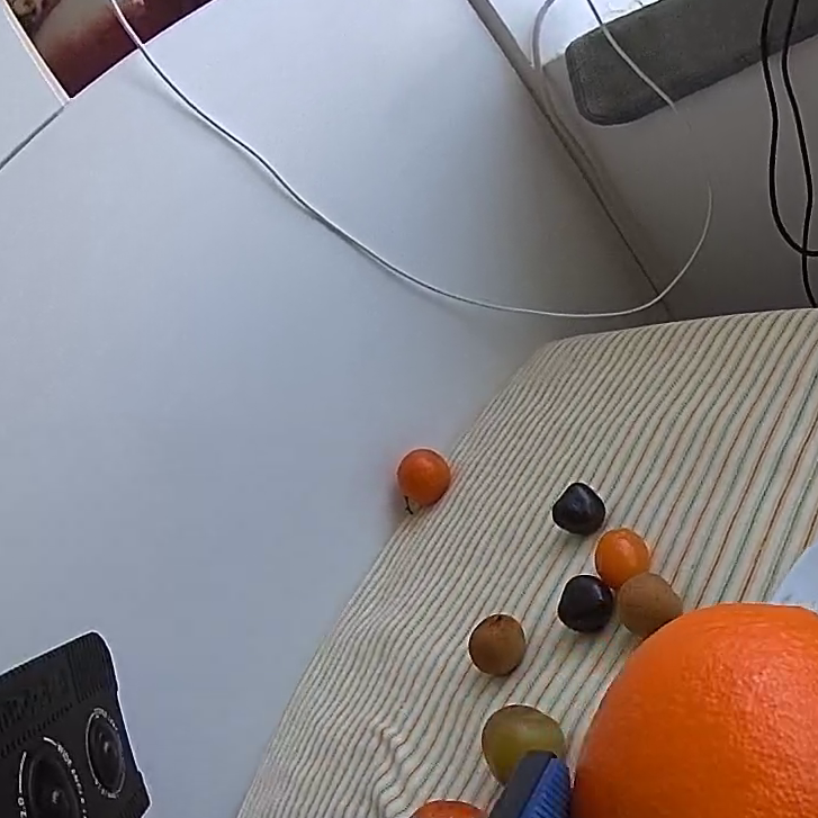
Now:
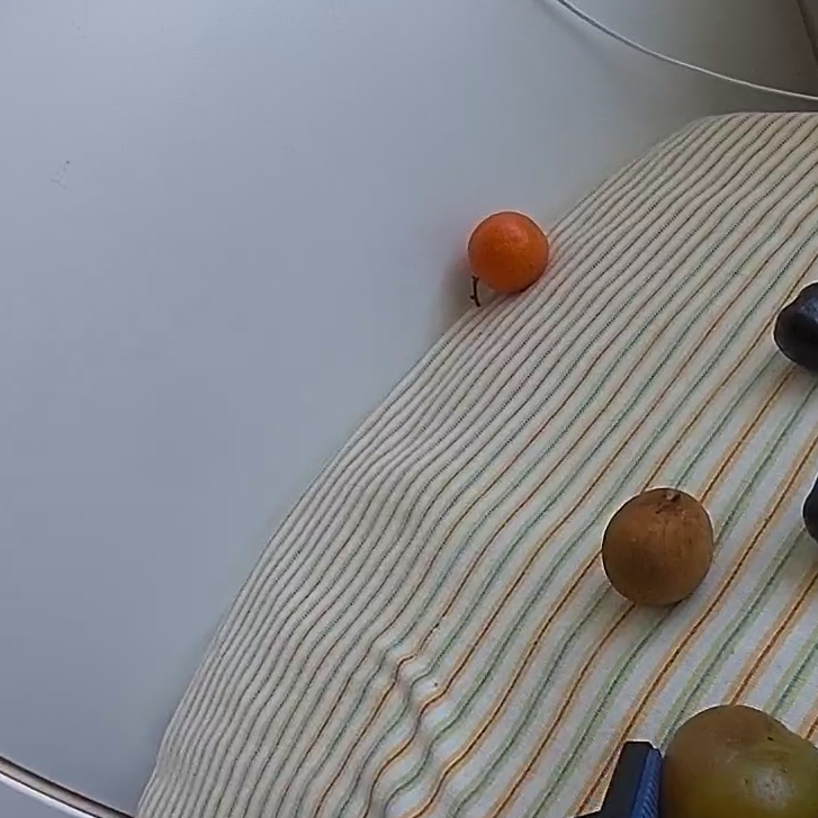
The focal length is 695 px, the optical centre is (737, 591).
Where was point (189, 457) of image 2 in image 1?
[240, 630]
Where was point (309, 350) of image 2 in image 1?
[307, 556]
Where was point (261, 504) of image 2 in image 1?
[290, 658]
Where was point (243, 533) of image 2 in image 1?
[280, 678]
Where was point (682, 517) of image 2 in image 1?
[501, 626]
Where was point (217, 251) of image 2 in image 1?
[239, 499]
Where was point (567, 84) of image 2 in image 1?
[443, 344]
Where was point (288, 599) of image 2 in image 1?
[316, 712]
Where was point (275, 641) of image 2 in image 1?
[310, 737]
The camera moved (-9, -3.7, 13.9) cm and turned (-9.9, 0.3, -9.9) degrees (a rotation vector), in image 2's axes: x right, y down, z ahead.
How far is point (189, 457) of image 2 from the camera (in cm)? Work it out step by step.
In image 1: (240, 630)
Lens distortion: too large to triangulate
Depth ≈ 20.9 cm
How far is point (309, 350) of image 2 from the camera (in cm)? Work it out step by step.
In image 1: (307, 556)
Lens distortion: too large to triangulate
Depth ≈ 23.6 cm
